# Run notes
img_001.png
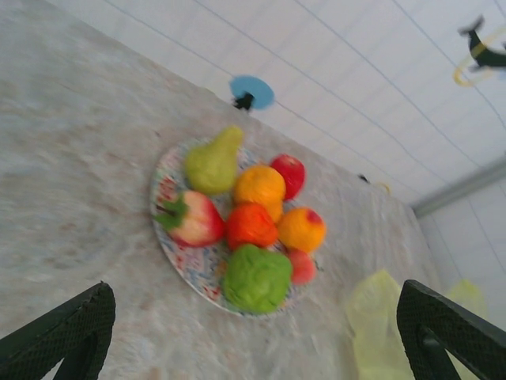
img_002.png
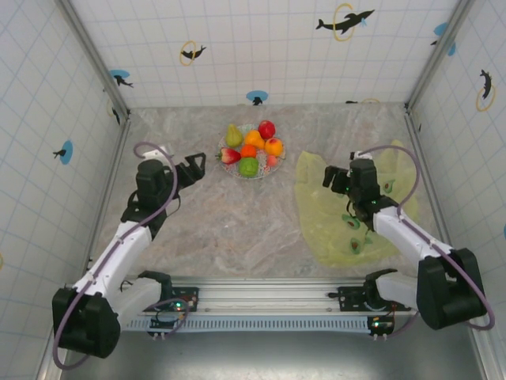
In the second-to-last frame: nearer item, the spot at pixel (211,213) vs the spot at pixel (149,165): the spot at pixel (211,213)
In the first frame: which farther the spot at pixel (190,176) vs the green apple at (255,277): the spot at pixel (190,176)
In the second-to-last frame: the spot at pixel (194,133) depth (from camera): 45.1cm
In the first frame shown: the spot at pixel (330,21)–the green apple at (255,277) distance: 39.6cm
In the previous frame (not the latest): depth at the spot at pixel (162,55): 49.2cm
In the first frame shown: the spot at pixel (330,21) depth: 46.6cm
